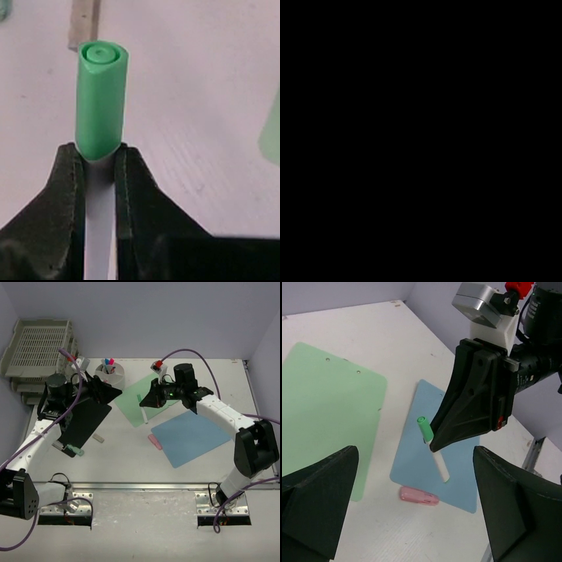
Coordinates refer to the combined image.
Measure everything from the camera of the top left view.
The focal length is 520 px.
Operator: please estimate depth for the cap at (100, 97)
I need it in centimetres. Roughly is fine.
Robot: around 12cm
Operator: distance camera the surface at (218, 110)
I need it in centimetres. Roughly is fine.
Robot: around 35cm
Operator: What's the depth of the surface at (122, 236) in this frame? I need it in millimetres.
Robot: around 87mm
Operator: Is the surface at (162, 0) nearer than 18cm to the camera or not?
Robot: no
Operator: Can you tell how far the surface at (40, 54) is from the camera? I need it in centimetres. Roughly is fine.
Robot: around 43cm
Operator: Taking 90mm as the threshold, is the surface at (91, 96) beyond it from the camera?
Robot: yes
